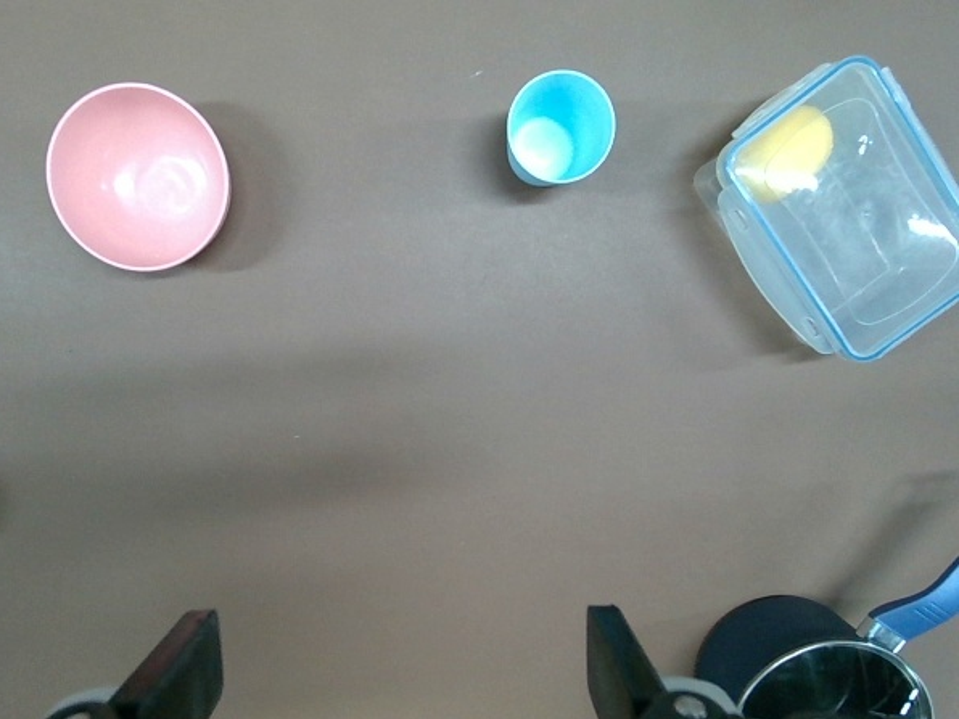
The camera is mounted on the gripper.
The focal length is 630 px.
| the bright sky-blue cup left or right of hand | right |
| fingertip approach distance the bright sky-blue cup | 363mm |
